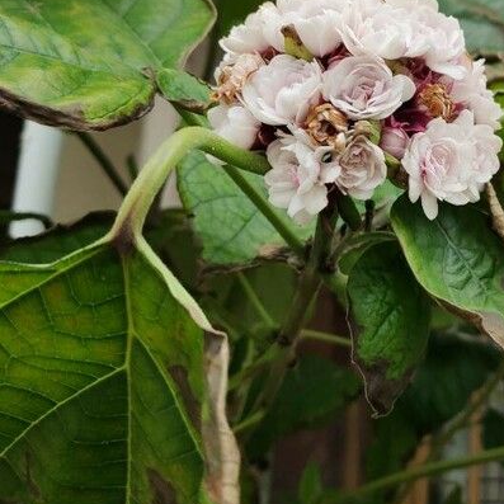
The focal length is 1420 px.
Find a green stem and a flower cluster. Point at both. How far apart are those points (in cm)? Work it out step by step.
Green stem: at (295, 316), depth ≈ 52.5 cm
Flower cluster: at (357, 98), depth ≈ 44.4 cm
Gap in the image plane ≈ 8.1 cm
Depth gap = 52.5 − 44.4 = 8.1 cm
Total distance = √(gap in the image plane² + depth gap²) = √(8.1² + 8.1²) = 11.5 cm
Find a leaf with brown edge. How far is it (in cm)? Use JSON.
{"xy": [485, 282], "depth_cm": 46.0}
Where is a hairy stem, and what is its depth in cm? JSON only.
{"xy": [165, 166], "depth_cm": 43.9}
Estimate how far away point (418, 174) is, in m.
0.451
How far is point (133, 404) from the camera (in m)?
0.455
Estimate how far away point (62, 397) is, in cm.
45.5
